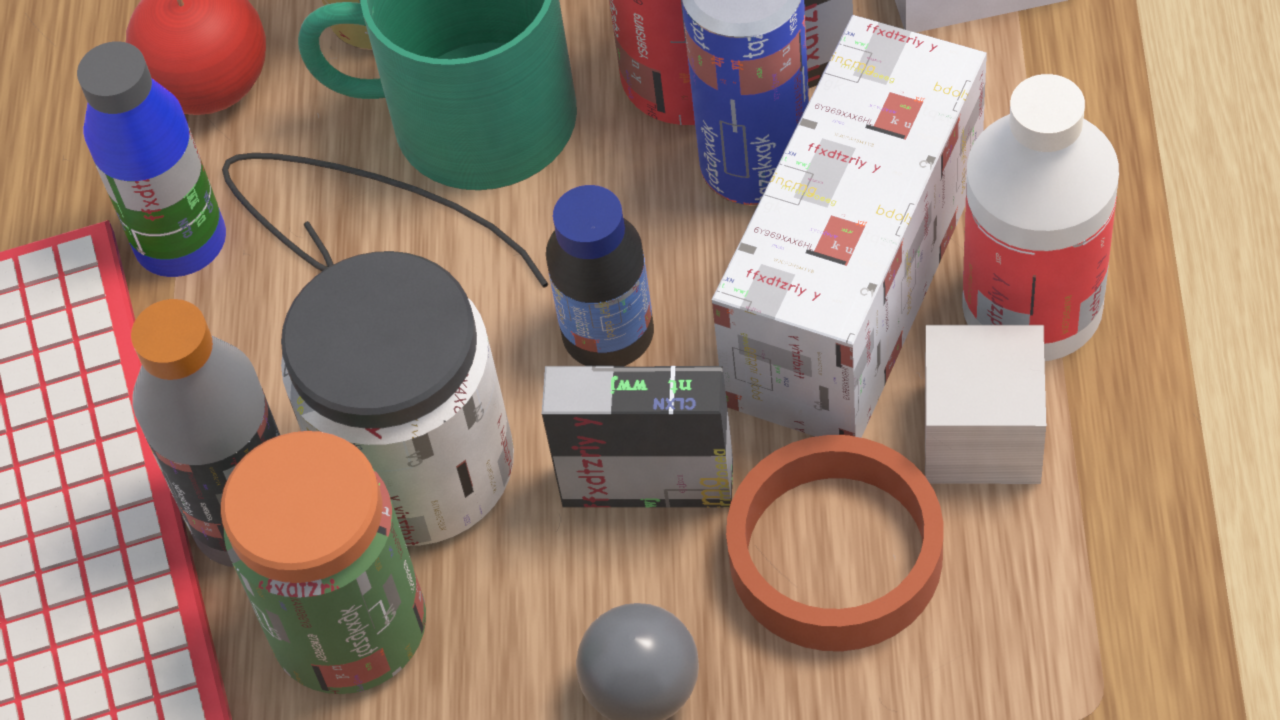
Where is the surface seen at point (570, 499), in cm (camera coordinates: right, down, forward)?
(-3.0, 6.1, 117.2)

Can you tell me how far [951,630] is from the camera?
113.2 centimetres

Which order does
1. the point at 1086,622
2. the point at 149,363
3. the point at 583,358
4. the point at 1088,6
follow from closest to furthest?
1. the point at 149,363
2. the point at 1086,622
3. the point at 583,358
4. the point at 1088,6

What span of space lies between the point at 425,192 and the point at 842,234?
0.768ft

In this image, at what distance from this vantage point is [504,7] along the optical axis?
4.236 ft

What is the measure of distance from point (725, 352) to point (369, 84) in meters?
0.24

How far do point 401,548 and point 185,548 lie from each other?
12.8 cm

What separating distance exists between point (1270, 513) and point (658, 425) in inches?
36.82

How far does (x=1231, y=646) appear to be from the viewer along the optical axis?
1118 millimetres

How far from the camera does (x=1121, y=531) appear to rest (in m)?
1.15

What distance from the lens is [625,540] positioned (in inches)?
46.00

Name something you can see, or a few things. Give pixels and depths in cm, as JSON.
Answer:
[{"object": "bottle", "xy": [196, 412], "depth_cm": 107.8}, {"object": "ball", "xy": [637, 663], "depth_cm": 108.3}]

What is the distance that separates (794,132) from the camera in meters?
1.17

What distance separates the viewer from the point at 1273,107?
2.12 meters

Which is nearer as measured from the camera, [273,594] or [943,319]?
[273,594]

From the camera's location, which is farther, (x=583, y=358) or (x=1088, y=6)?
(x=1088, y=6)

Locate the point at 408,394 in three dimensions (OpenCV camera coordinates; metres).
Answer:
(-0.094, 0.014, 1.082)

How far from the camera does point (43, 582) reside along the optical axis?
1163mm
